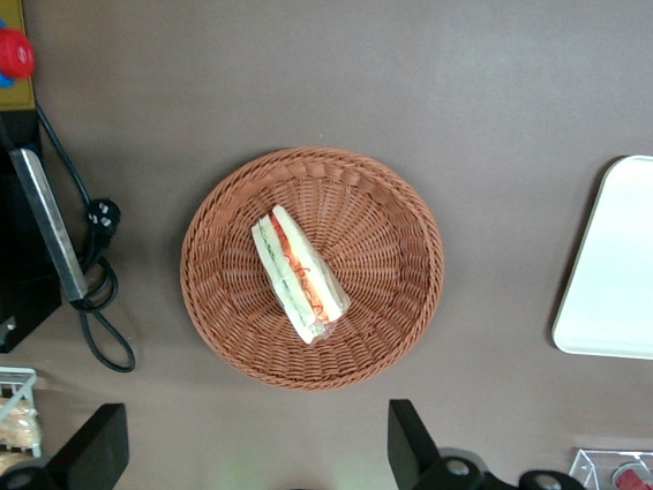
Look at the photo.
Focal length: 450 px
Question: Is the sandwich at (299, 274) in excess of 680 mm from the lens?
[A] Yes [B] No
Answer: B

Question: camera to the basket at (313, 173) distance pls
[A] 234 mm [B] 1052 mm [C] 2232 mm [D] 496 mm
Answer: D

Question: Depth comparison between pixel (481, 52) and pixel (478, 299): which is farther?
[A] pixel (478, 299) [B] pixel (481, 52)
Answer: A

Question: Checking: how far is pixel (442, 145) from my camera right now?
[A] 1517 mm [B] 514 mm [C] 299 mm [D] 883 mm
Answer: B

